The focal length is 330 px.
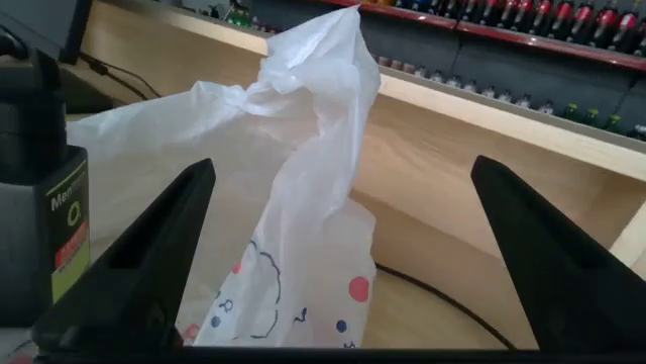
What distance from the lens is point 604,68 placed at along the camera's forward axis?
1.455 m

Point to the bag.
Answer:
[303,212]

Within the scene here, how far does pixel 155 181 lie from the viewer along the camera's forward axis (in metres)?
0.257

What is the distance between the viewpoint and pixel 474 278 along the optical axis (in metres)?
0.368

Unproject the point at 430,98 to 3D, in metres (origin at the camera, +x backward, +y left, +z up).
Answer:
(-0.289, -0.096, 0.074)

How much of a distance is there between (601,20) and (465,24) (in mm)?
530

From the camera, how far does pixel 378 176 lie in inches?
17.36

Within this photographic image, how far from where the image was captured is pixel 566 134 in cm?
24.5

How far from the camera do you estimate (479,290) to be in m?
0.357

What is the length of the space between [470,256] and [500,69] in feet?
5.289

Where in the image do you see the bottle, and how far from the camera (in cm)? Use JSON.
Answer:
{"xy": [39, 232], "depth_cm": 17.6}

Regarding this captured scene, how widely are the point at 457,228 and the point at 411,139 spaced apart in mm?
124

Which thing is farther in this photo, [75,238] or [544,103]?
[544,103]

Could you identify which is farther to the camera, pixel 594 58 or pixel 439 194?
pixel 594 58

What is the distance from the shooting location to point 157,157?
25.0 cm

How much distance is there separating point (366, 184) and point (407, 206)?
6.2 cm

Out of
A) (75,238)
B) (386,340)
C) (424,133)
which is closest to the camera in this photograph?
(75,238)

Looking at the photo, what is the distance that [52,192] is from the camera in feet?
0.582

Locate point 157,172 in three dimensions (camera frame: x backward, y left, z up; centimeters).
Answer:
(-25.5, 12.7, 0.8)
